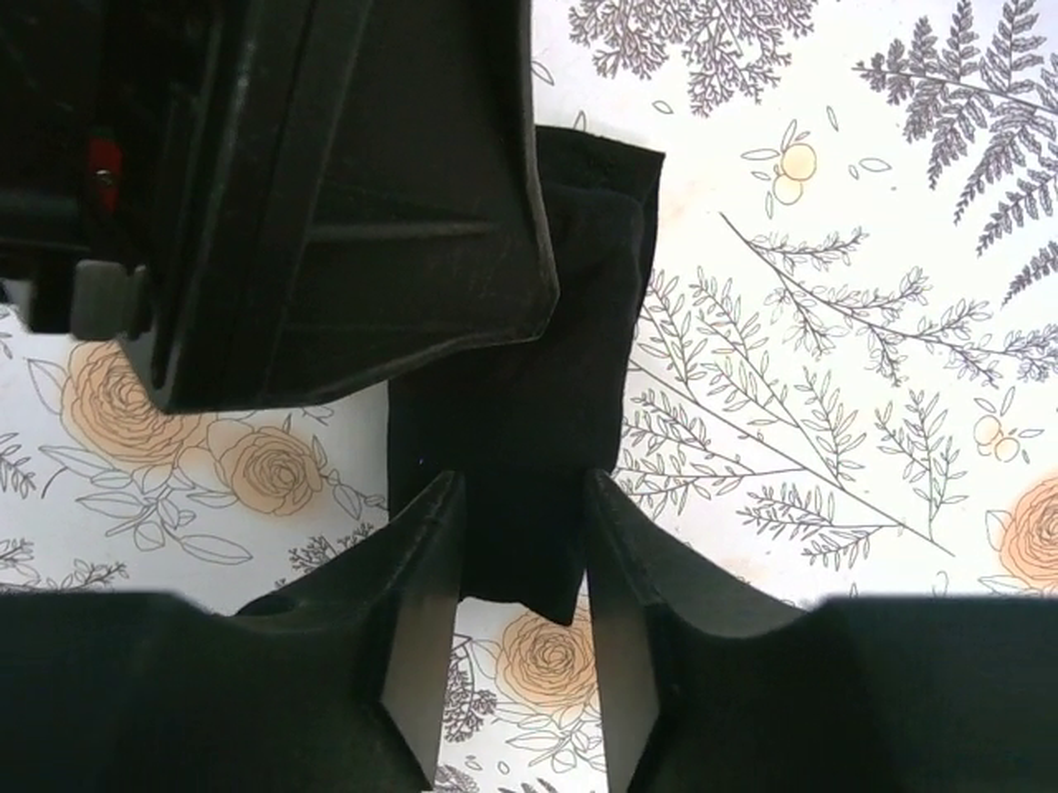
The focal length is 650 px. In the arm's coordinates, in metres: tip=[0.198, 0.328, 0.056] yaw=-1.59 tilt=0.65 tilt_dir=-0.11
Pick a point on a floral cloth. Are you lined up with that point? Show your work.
Floral cloth: pixel (843, 422)
Spot straight below the gripper: (520, 470)
Error right in the image ≈ 0.100 m
Error up in the image ≈ 0.003 m
Image right, in the arm's axes = (cos(yaw), sin(yaw)) = (cos(-1.59), sin(-1.59)) = (-0.019, -1.000)
Image up, in the arm's axes = (-sin(yaw), cos(yaw)) = (1.000, -0.019)
Move = error right * image right + error up * image up = 0.100 * (-0.019, -1.000) + 0.003 * (1.000, -0.019) = (0.001, -0.100) m
Goal = tip + move = (0.198, 0.328) + (0.001, -0.100) = (0.199, 0.228) m
Distance to move = sqrt(0.001^2 + (-0.100)^2) = 0.100 m
Lined up (within 0.02 m)? 0.100 >= 0.02, so no
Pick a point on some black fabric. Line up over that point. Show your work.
Black fabric: pixel (523, 417)
Spot straight below the gripper: (520, 470)
Error right in the image ≈ 0.001 m
Error up in the image ≈ 0.013 m
Image right, in the arm's axes = (cos(yaw), sin(yaw)) = (cos(-1.59), sin(-1.59)) = (-0.019, -1.000)
Image up, in the arm's axes = (-sin(yaw), cos(yaw)) = (1.000, -0.019)
Move = error right * image right + error up * image up = 0.001 * (-0.019, -1.000) + 0.013 * (1.000, -0.019) = (0.013, -0.001) m
Goal = tip + move = (0.198, 0.328) + (0.013, -0.001) = (0.211, 0.327) m
Distance to move = sqrt(0.013^2 + (-0.001)^2) = 0.013 m
Already lined up (within 0.02 m)? 0.013 < 0.02, so yes
